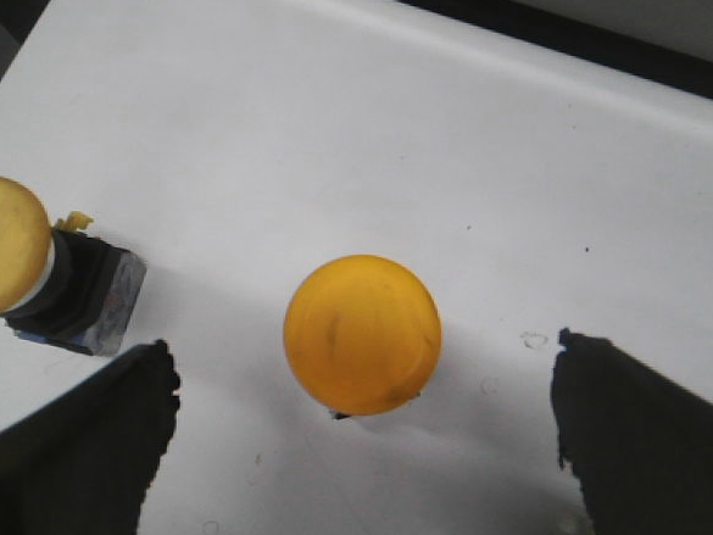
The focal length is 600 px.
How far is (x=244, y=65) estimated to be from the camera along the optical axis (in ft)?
0.80

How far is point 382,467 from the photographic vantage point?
0.20m

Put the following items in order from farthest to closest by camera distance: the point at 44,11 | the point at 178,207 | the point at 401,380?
the point at 44,11
the point at 178,207
the point at 401,380

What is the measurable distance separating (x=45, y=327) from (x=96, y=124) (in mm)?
93

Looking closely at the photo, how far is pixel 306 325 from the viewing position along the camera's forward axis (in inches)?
5.64

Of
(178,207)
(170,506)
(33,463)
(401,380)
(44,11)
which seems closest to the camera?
(33,463)

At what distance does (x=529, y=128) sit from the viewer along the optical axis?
0.772 feet

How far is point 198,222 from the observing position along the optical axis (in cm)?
22.7

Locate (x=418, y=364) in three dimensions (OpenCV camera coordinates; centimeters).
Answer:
(1.5, 2.3, 14.2)

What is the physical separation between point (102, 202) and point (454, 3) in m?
0.16

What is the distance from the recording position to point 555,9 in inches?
9.32

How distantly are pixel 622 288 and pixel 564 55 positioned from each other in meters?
0.10

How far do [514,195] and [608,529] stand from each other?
0.15 m

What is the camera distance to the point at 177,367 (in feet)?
0.70

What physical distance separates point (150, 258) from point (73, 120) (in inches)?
2.64

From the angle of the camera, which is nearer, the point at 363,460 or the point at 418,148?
the point at 363,460

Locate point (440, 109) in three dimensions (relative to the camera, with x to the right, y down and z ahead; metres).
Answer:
(0.034, -0.064, 0.238)

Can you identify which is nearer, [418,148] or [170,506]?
[170,506]

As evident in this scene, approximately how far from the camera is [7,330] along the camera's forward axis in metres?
0.22

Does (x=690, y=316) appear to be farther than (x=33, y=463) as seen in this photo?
Yes

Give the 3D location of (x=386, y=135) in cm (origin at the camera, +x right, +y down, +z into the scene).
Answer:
(1.2, -5.2, 23.5)

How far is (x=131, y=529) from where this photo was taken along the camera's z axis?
0.321ft

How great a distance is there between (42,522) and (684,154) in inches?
9.51
